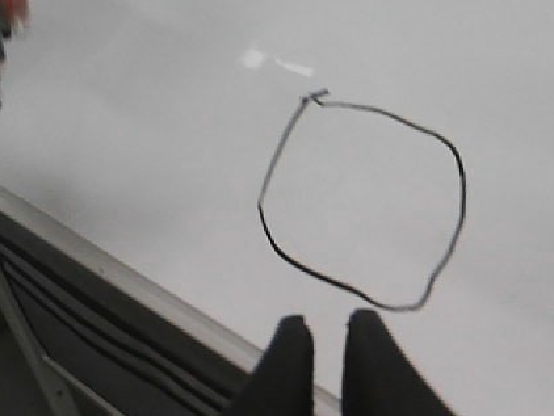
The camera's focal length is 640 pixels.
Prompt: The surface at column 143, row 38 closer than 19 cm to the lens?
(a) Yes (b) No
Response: b

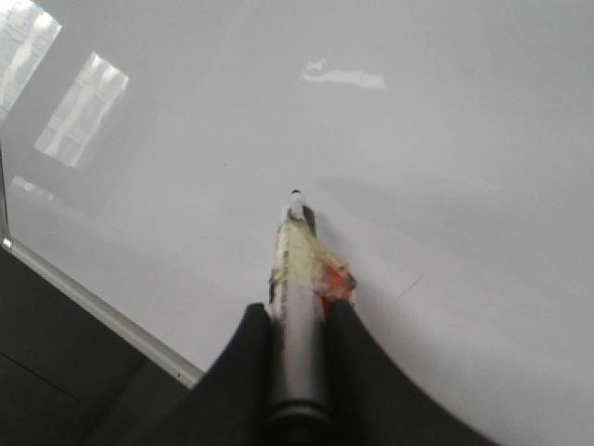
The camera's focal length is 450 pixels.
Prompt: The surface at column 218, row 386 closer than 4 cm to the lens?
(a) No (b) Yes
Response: a

